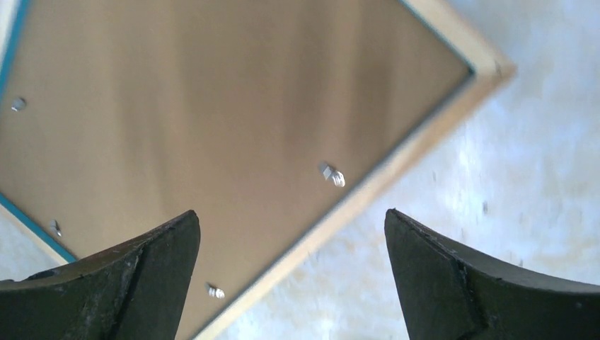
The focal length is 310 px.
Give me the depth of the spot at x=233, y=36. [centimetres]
22.9 centimetres.
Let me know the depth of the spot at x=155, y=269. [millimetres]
99 millimetres.
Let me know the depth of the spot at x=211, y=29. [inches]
9.1 inches.
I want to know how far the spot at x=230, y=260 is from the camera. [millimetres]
308 millimetres.
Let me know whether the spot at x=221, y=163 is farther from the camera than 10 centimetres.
Yes.
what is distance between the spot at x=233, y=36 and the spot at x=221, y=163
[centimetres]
10.6 centimetres.
